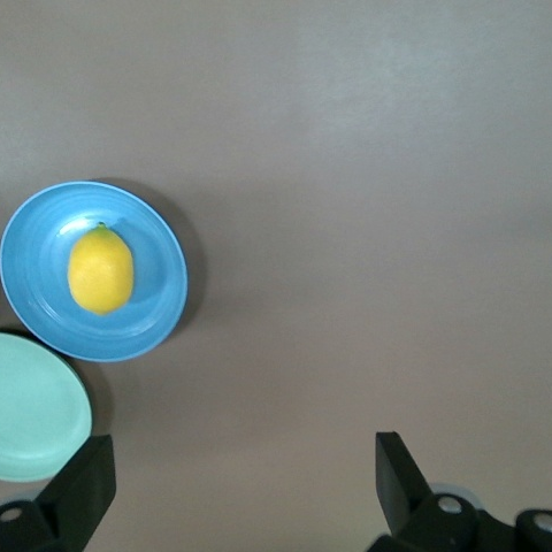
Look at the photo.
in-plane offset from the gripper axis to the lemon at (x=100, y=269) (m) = left 0.154; up 0.037
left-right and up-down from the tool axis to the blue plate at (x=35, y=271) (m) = left 0.245; up 0.030
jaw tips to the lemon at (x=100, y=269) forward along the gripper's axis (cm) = 26.9
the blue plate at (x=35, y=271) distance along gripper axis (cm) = 32.0
